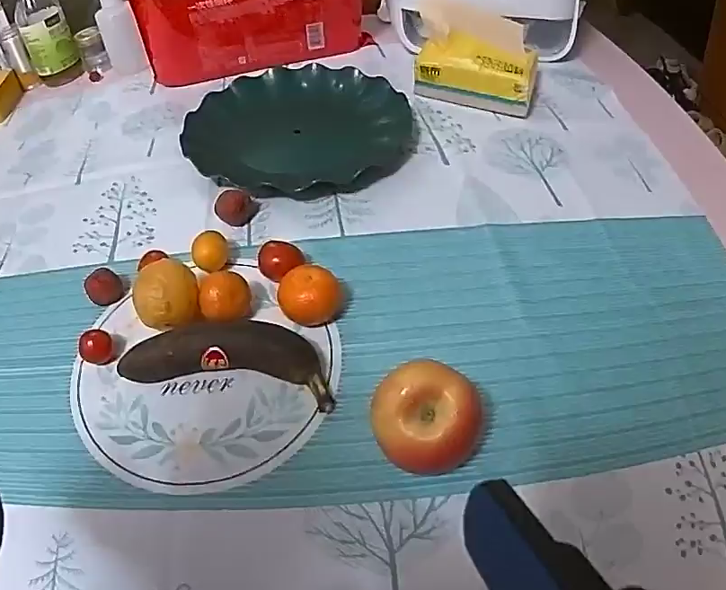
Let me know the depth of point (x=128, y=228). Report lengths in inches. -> About 19.2 inches.
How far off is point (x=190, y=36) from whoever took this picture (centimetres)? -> I'd estimate 60.8 centimetres.
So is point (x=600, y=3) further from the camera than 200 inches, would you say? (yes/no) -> No.
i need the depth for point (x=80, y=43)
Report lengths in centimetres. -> It's 69.2 centimetres away.
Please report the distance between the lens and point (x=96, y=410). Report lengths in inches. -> 14.1 inches.
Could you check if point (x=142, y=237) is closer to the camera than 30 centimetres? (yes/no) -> No.
